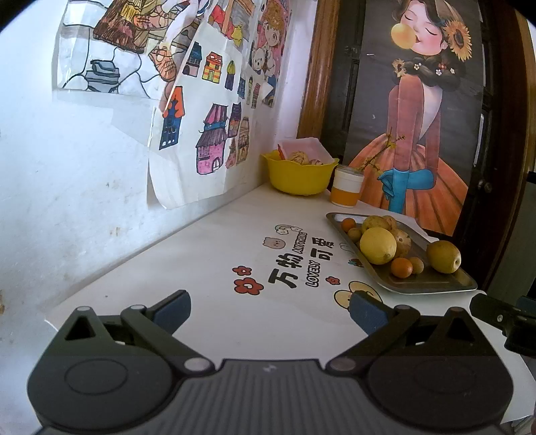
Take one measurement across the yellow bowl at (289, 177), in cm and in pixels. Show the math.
Physical size ≈ 16.5 cm
Edges: (268, 169), (330, 178)
Size in pixels = √((330 − 268)² + (178 − 169)²) = 63 px
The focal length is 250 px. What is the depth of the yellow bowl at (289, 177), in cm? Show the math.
Distance = focal length × physical size ÷ size in pixels = 250 × 16.5 ÷ 63 = 65.5 cm
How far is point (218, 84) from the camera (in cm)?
31.5
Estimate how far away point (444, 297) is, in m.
0.276
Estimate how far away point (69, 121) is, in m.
0.131
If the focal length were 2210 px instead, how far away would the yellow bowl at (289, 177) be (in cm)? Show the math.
Distance = focal length × physical size ÷ size in pixels = 2210 × 16.5 ÷ 63 = 578.8 cm
